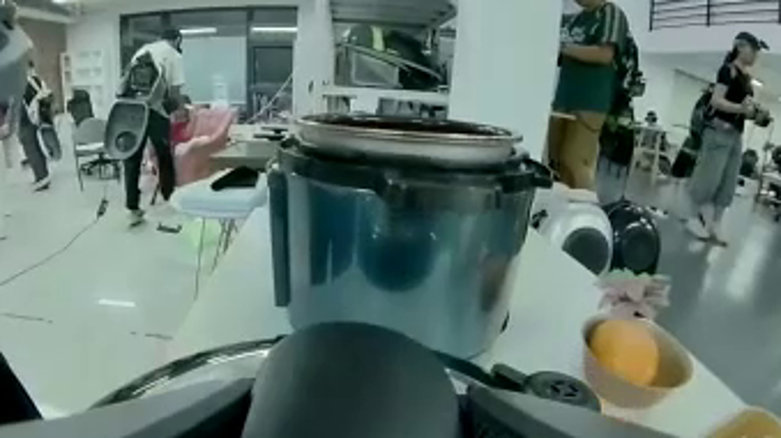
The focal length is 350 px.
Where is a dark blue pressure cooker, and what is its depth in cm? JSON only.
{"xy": [399, 231], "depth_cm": 24.4}
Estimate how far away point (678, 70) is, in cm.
527.1
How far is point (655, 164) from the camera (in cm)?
455.3
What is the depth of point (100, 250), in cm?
215.6
